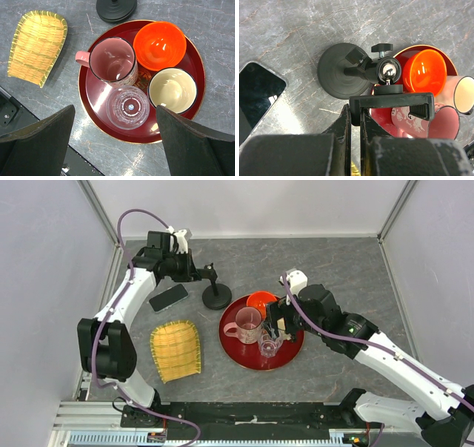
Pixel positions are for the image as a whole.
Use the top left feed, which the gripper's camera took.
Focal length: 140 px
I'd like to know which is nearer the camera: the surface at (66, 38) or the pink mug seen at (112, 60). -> The pink mug seen at (112, 60).
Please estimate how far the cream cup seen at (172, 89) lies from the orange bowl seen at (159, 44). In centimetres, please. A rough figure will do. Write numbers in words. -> Eleven centimetres.
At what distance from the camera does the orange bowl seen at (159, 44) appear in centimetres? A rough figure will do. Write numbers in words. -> Thirty-three centimetres.
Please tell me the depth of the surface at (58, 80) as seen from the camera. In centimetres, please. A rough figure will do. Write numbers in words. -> Forty-one centimetres.
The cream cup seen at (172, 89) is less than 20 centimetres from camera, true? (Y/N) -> N.
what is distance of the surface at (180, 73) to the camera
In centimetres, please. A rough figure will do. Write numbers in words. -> Twenty-seven centimetres.
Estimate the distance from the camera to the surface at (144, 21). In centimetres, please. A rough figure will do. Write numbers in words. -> Thirty-five centimetres.
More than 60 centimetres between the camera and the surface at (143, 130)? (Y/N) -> N.
